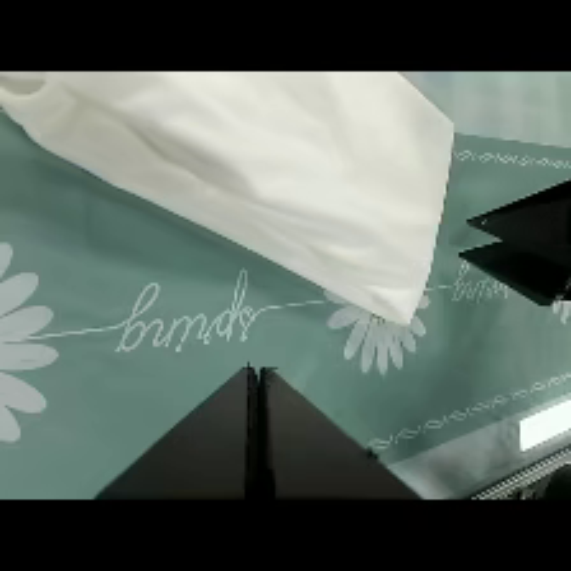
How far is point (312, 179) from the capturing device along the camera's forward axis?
40.9cm

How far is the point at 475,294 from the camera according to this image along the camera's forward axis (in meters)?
0.556

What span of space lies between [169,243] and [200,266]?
25mm

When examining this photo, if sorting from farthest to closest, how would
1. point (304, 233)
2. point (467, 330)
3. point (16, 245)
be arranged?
1. point (467, 330)
2. point (304, 233)
3. point (16, 245)

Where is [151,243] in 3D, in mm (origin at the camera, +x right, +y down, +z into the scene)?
(-66, -30, 353)

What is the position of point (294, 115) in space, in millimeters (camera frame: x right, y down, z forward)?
(19, -119, 407)

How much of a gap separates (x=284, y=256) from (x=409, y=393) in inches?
6.65

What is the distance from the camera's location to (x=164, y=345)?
1.165 ft

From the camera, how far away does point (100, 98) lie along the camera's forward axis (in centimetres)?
33.0

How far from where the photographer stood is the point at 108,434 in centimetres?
33.1

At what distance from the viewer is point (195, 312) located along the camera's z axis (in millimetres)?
369

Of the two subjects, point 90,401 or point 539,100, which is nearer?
point 90,401

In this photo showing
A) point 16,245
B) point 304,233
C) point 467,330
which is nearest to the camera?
point 16,245

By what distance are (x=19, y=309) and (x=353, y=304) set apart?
0.788 ft

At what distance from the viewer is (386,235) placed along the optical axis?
17.65 inches

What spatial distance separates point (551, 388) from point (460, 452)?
0.558 ft

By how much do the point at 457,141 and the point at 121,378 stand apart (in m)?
0.372

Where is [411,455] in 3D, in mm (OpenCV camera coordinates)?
(117, 128, 491)

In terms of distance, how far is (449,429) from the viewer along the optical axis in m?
0.524

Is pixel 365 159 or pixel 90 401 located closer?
pixel 90 401

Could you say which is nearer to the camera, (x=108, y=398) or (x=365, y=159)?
(x=108, y=398)

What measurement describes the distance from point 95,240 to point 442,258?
312mm

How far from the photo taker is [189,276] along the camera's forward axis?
0.368 meters
